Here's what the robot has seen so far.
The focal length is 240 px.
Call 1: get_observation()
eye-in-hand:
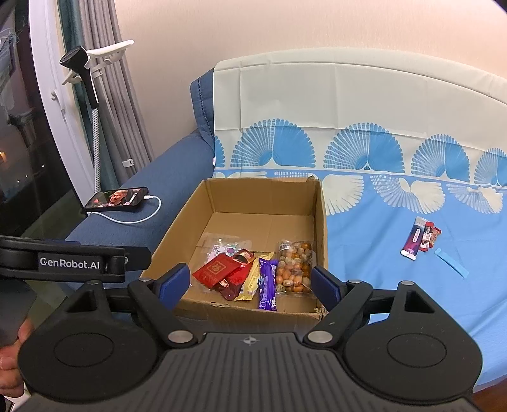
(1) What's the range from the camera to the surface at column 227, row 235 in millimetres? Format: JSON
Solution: {"result_mm": 548}
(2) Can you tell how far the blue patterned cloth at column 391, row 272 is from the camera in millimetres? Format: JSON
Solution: {"result_mm": 421}
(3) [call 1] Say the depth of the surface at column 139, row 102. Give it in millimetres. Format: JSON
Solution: {"result_mm": 1016}
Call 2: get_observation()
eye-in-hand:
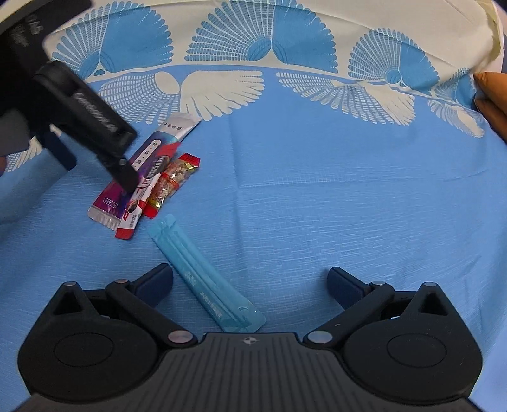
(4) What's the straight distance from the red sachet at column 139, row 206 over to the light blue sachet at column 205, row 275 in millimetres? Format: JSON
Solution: {"result_mm": 78}
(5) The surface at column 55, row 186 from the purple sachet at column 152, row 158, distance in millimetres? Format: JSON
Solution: {"result_mm": 121}
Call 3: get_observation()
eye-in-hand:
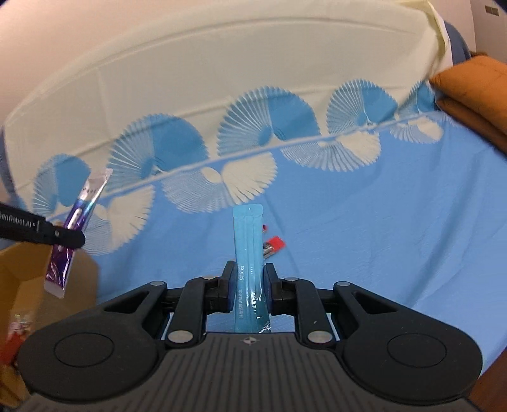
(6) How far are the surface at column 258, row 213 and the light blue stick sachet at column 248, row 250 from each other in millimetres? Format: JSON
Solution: {"result_mm": 25}
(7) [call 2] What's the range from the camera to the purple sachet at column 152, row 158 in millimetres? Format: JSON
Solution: {"result_mm": 208}
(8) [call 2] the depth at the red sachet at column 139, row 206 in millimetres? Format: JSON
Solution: {"result_mm": 171}
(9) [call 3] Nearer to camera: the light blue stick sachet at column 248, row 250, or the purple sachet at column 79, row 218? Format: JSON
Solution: {"result": "light blue stick sachet"}
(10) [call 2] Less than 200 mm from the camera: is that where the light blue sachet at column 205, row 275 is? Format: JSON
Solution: {"result": true}
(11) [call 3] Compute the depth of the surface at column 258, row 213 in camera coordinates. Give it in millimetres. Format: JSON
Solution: {"result_mm": 148}
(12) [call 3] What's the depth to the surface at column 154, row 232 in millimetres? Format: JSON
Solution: {"result_mm": 456}
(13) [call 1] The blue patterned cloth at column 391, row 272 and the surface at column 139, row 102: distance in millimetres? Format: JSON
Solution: {"result_mm": 1247}
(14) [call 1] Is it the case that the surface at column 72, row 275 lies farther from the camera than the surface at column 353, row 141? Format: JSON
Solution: {"result": false}
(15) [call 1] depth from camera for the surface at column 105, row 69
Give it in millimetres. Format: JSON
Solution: {"result_mm": 762}
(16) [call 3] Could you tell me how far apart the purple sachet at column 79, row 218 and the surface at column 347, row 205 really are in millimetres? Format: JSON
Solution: {"result_mm": 413}
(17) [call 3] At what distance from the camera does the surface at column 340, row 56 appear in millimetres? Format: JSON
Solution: {"result_mm": 533}
